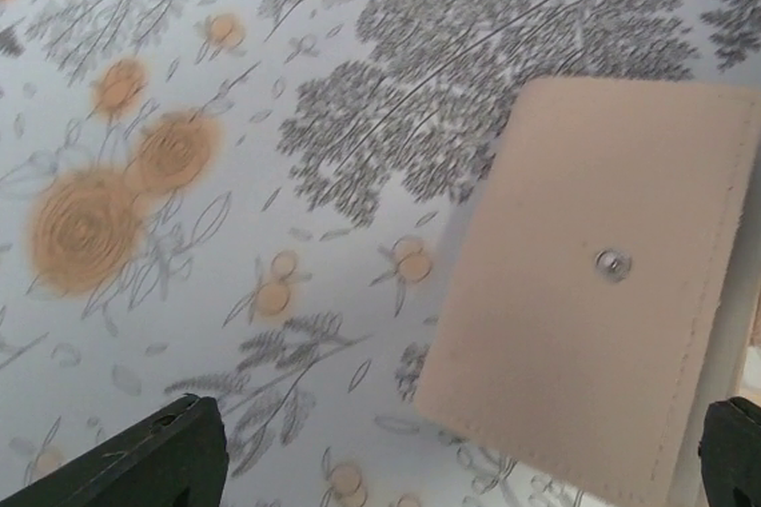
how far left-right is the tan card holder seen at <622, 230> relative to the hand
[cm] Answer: Looks like 4.1 centimeters right.
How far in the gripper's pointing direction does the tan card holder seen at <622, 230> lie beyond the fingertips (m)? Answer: Roughly 0.062 meters.
